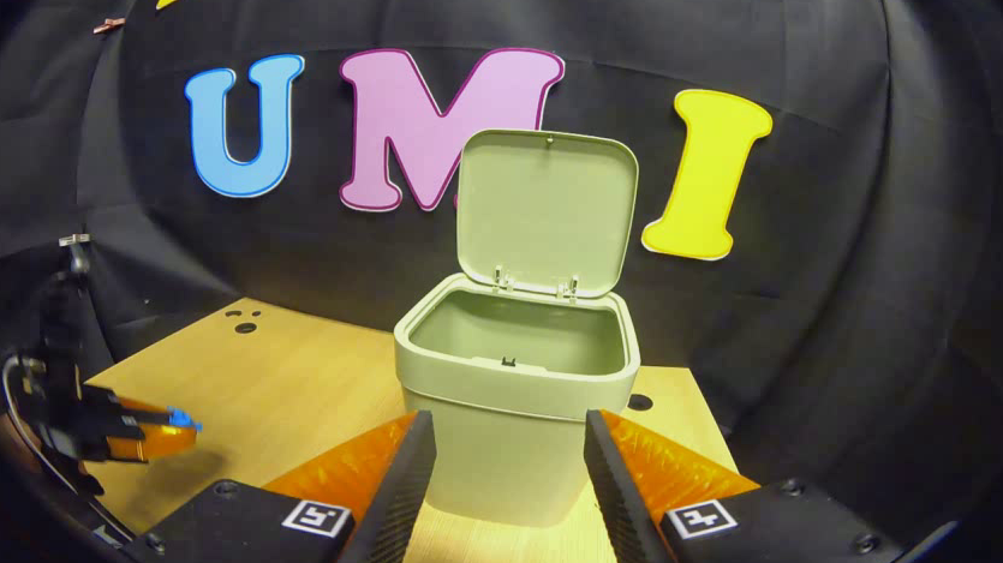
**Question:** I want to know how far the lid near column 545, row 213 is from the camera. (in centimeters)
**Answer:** ~42.0 cm.

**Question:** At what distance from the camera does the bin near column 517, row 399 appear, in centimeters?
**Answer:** ~26.6 cm.

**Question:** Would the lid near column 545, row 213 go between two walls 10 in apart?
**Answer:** Yes.

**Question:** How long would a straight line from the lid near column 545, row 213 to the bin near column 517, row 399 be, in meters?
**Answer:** ~0.233 m.

